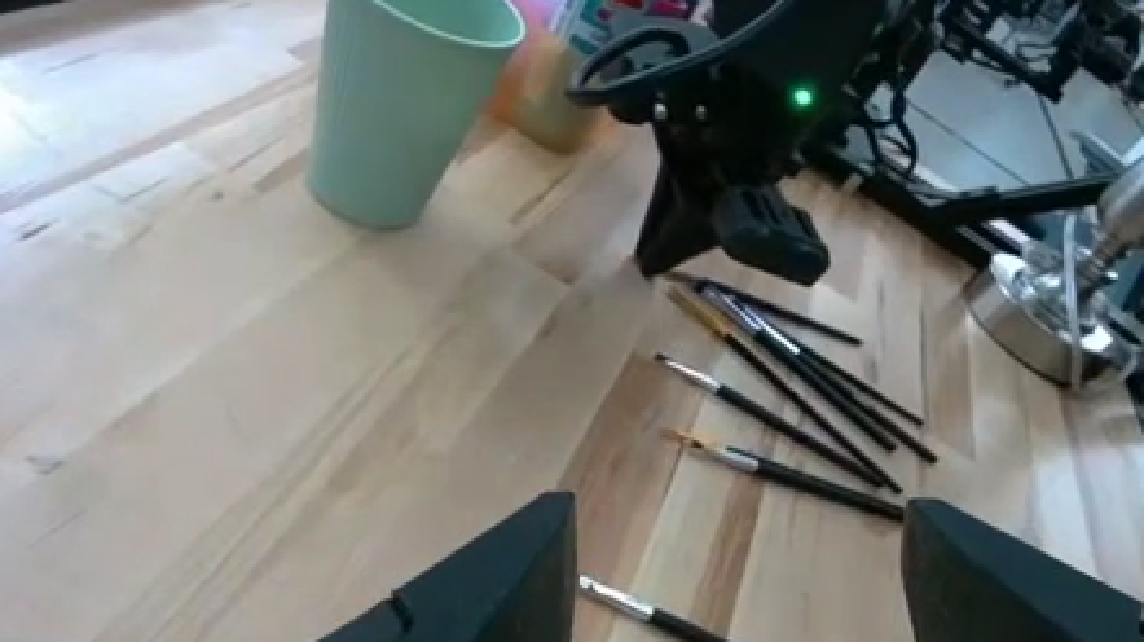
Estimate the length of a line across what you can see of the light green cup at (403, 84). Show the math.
Actual size ≈ 7.0 cm
Opposite edges: (318, 76), (488, 93)
Size in pixels = √((488 − 318)² + (93 − 76)²) = 171 px
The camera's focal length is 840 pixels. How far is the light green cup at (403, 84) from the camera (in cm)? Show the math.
Distance from the camera = focal length × actual size ÷ size in pixels = 840 × 7.0 ÷ 171 = 34.4 cm
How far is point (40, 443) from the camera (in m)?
0.252
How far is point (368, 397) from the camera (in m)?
0.327
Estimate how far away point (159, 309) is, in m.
0.306
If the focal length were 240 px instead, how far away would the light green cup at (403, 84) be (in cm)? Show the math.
Distance from the camera = focal length × actual size ÷ size in pixels = 240 × 7.0 ÷ 171 = 9.8 cm
